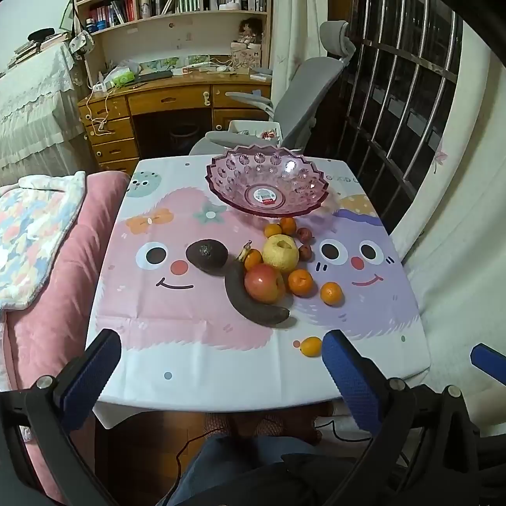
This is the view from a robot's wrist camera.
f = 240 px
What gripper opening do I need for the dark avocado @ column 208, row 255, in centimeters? I'd estimate 7.1 centimeters.
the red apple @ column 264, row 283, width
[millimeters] 66 millimeters, roughly.
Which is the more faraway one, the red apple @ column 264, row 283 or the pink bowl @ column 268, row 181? It would be the pink bowl.
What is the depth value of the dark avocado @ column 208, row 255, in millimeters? About 413 millimeters.
